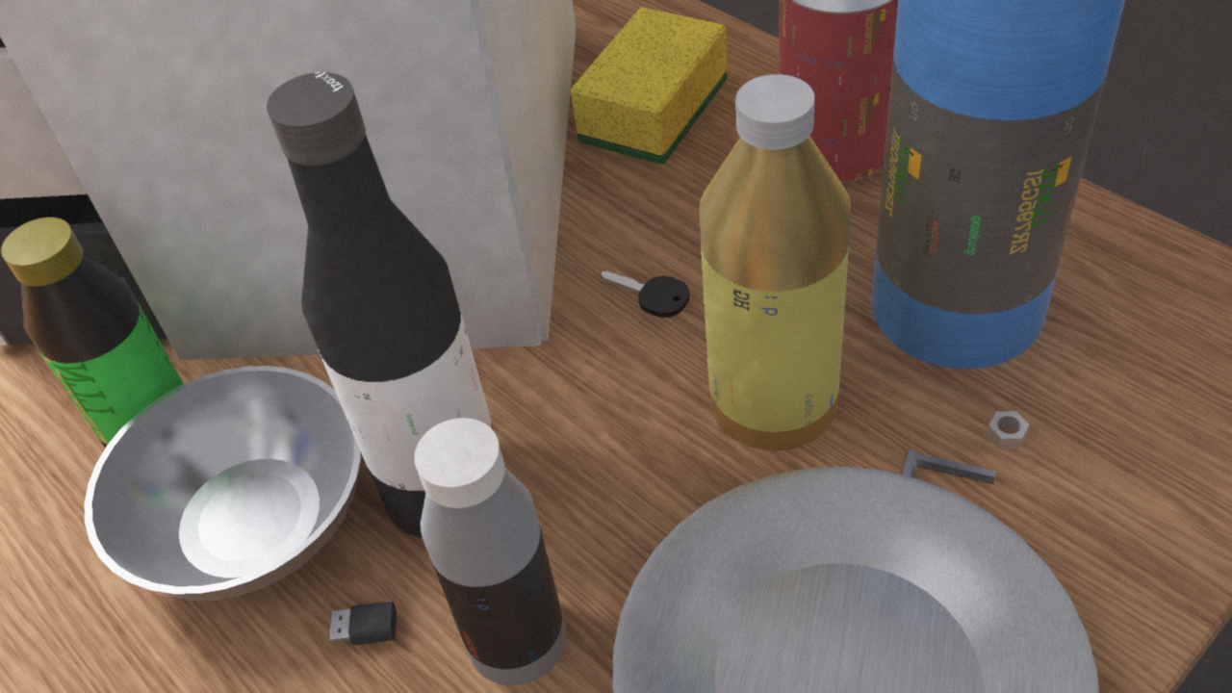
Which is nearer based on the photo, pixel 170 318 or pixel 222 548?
pixel 222 548

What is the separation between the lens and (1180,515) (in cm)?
53.9

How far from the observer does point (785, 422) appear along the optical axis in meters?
0.566

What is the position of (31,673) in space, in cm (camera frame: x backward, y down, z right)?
(-54.1, 14.6, -26.0)

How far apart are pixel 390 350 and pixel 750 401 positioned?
176 mm

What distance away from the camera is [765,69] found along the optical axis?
0.783 meters

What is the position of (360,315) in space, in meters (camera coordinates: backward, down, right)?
(-0.459, -0.012, -0.097)

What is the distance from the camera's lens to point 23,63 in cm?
51.6

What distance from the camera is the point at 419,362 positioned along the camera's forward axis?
1.576ft

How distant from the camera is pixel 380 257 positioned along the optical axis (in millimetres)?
451

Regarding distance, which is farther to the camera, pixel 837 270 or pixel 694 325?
pixel 694 325

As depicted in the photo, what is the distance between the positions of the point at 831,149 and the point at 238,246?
1.061 feet

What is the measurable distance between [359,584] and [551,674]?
0.103 meters

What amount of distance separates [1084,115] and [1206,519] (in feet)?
0.617

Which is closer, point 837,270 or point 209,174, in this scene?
point 837,270

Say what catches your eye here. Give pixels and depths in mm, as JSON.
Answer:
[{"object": "bottle", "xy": [373, 294], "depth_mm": 456}, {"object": "plug", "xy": [365, 624], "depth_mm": 530}]

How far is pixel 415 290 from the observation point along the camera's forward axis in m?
0.464

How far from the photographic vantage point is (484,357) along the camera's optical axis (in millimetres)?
641
